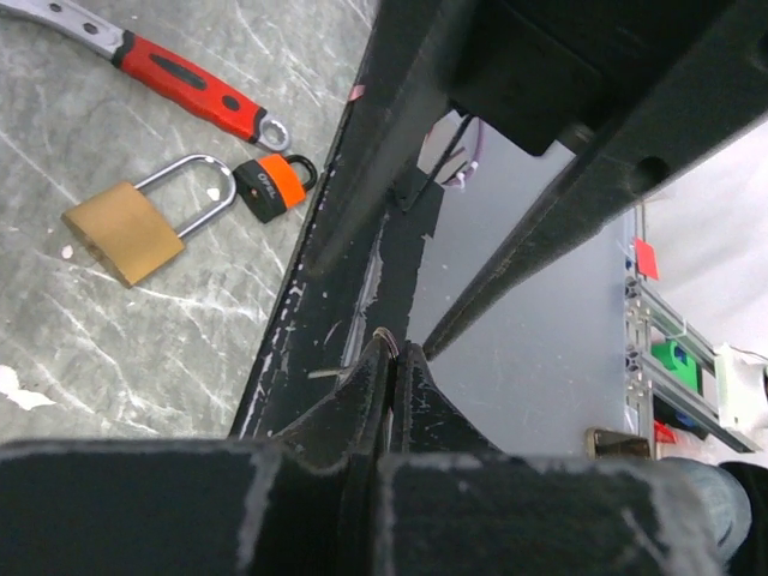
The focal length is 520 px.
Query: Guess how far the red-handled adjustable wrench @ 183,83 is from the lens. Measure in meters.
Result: approx. 0.372 metres
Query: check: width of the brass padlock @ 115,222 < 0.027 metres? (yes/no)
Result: no
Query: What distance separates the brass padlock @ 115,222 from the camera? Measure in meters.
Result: approx. 0.316 metres
